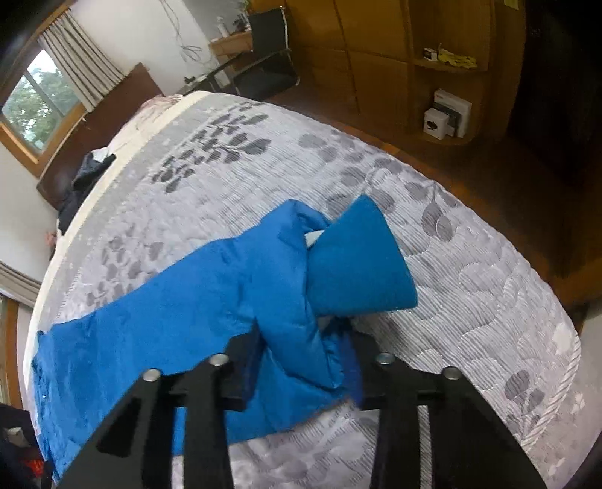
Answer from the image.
> What's the as-the-crow-flies distance from the point at (461, 418) to the point at (294, 121)? Use cm.
Approx. 25.3 cm
> Say the depth of the point at (294, 121). Use cm.
Approx. 20.6 cm
> Verify: the point at (461, 418) has smaller depth from the camera than the point at (142, 270).
Yes
> The point at (240, 342) is how far from the point at (245, 346)? Use cm.
Approx. 0.3 cm
> Find the real distance, not the image one, between the point at (142, 270) and the point at (488, 195). Use cm.
Approx. 121.6 cm
> Say the depth of the point at (240, 342). Use cm.
Approx. 9.1 cm
